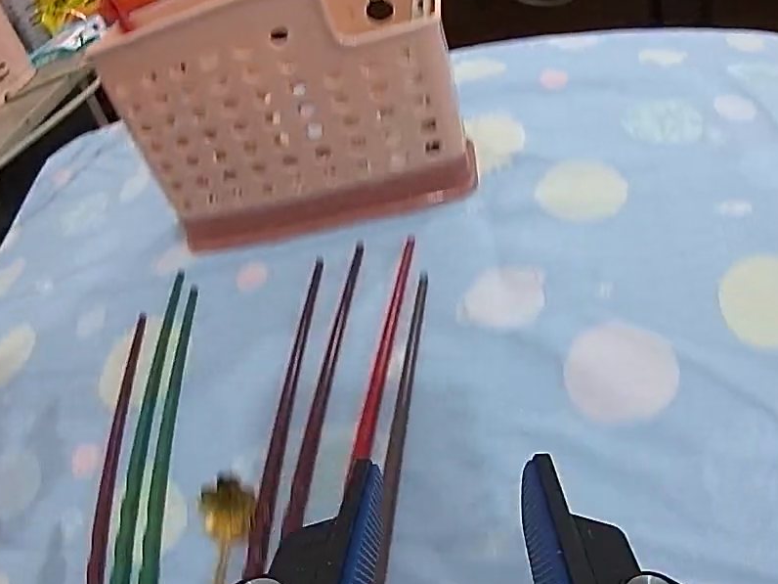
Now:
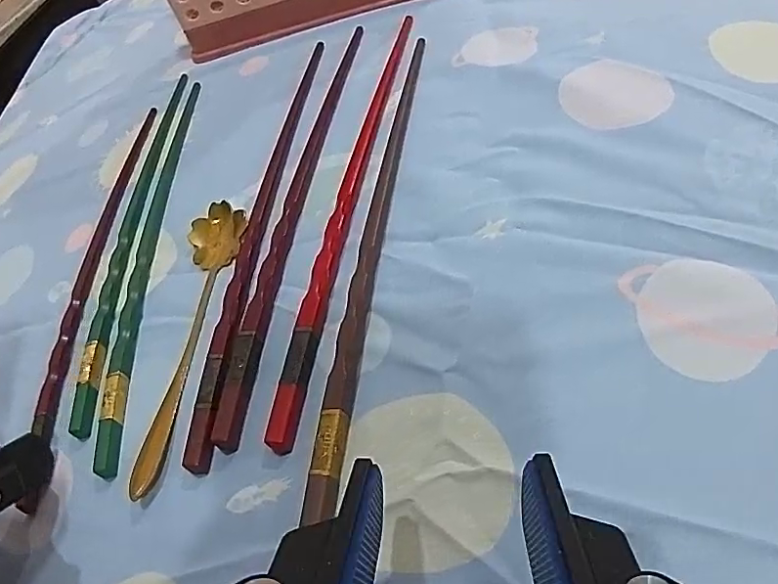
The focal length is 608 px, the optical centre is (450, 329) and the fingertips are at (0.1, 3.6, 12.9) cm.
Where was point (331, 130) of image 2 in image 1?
[335, 390]
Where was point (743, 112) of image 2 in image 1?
[747, 398]
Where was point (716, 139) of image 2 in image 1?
[718, 433]
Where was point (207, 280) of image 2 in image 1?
[221, 553]
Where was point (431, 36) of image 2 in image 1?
[434, 272]
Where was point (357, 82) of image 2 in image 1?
[359, 327]
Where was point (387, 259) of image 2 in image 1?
[396, 567]
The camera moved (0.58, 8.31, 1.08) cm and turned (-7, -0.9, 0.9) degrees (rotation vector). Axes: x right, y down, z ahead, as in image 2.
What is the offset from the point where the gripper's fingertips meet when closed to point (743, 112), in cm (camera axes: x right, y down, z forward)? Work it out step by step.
Same point in image 1: (747, 398)
Lens distortion: too large to triangulate
Depth by eye ≈ 20.8 cm
Right of the camera ≈ 11.5 cm
Down from the camera ≈ -8.5 cm
Offset = (right, down, depth) - fingertips = (11.5, -8.5, 20.8) - (0.1, 3.6, 12.9) = (11.4, -12.1, 7.9) cm
Between the fingers? no
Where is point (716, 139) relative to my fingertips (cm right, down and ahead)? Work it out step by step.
Same point in image 1: (718, 433)
Lens distortion: too large to triangulate
Depth by eye ≈ 20.2 cm
Right of the camera ≈ 9.9 cm
Down from the camera ≈ -7.0 cm
Offset = (right, down, depth) - fingertips = (9.9, -7.0, 20.2) - (0.1, 3.6, 12.9) = (9.8, -10.6, 7.3) cm
Between the fingers? no
